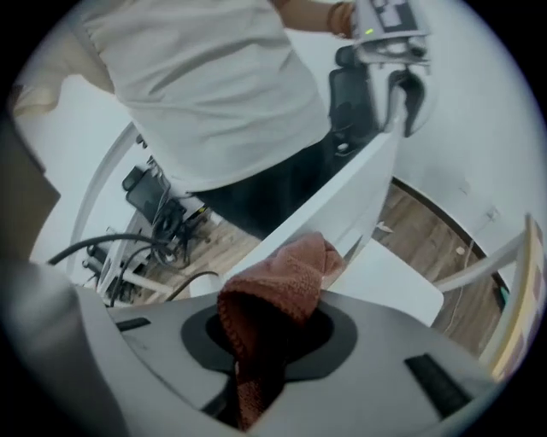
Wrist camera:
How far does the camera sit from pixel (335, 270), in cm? 11.4 centimetres, roughly.
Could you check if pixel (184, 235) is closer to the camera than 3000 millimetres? Yep.
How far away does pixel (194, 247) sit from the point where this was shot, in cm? Approximately 134.6 centimetres.
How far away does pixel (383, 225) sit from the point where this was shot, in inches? About 29.5 inches from the camera.
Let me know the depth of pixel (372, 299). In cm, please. That's 30.8 centimetres.
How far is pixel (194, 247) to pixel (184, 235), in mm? They're about 190 millimetres apart.
